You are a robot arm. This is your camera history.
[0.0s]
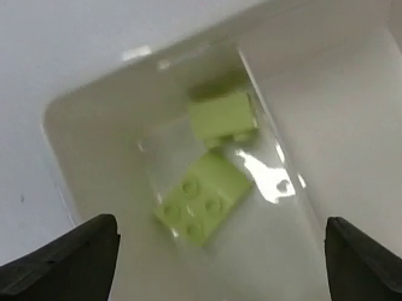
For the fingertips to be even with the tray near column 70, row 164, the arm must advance 47 millimeters.
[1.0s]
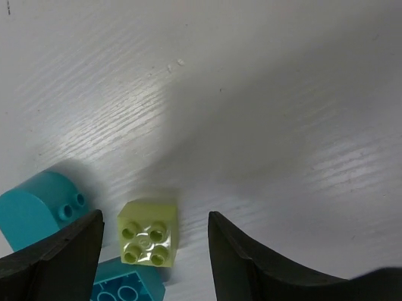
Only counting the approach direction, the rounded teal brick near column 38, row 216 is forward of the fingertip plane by 7 millimeters.
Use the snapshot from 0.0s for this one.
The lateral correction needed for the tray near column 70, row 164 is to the left.
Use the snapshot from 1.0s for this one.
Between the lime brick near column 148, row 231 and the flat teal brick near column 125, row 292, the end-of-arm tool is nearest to the lime brick.
